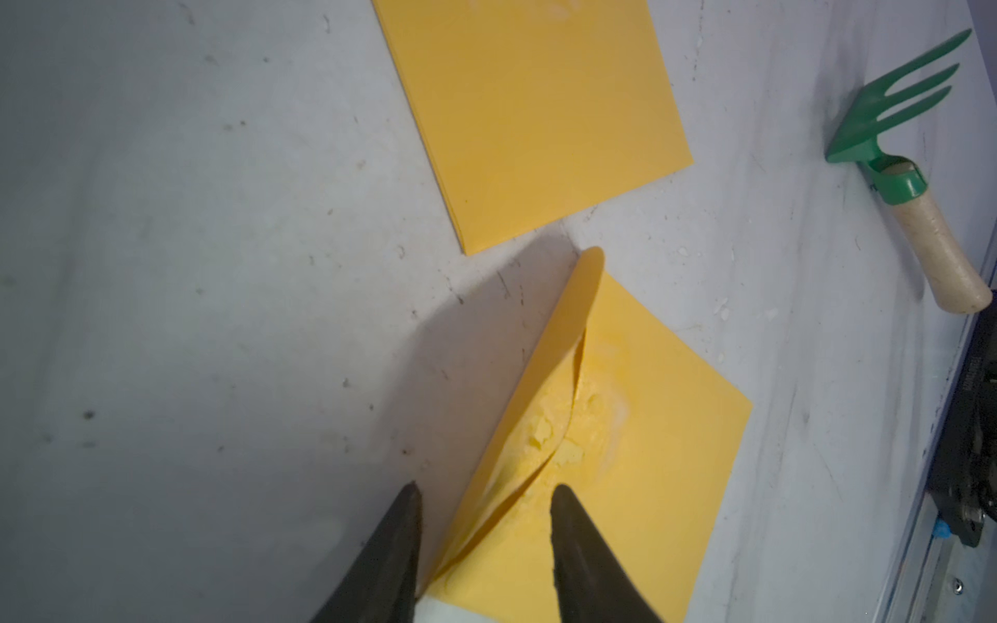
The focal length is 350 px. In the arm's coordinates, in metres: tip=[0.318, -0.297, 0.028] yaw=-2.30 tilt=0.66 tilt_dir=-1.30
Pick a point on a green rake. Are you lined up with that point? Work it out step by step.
Green rake: pixel (902, 187)
Spot straight below the gripper: (489, 503)
Error right in the picture ~ 0.261 m
Error up in the picture ~ 0.123 m
Picture right, in the arm's axes = (cos(yaw), sin(yaw)) = (cos(-2.30), sin(-2.30)) = (-0.666, -0.746)
Picture up, in the arm's axes = (-sin(yaw), cos(yaw)) = (0.746, -0.666)
Move = error right * picture right + error up * picture up = 0.261 * (-0.666, -0.746) + 0.123 * (0.746, -0.666) = (-0.082, -0.277) m
Goal = tip + move = (0.318, -0.297) + (-0.082, -0.277) = (0.236, -0.574) m
Length of the move = sqrt((-0.082)**2 + (-0.277)**2) = 0.289 m
Lined up (within 0.02 m)? 0.289 >= 0.02, so no
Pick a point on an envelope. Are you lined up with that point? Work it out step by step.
Envelope: pixel (647, 431)
Spot straight below the gripper: (489, 503)
Error right in the picture ~ 0.058 m
Error up in the picture ~ 0.013 m
Picture right, in the arm's axes = (cos(yaw), sin(yaw)) = (cos(-2.30), sin(-2.30)) = (-0.666, -0.746)
Picture up, in the arm's axes = (-sin(yaw), cos(yaw)) = (0.746, -0.666)
Move = error right * picture right + error up * picture up = 0.058 * (-0.666, -0.746) + 0.013 * (0.746, -0.666) = (-0.029, -0.052) m
Goal = tip + move = (0.318, -0.297) + (-0.029, -0.052) = (0.289, -0.349) m
Length of the move = sqrt((-0.029)**2 + (-0.052)**2) = 0.060 m
Lined up (within 0.02 m)? 0.060 >= 0.02, so no
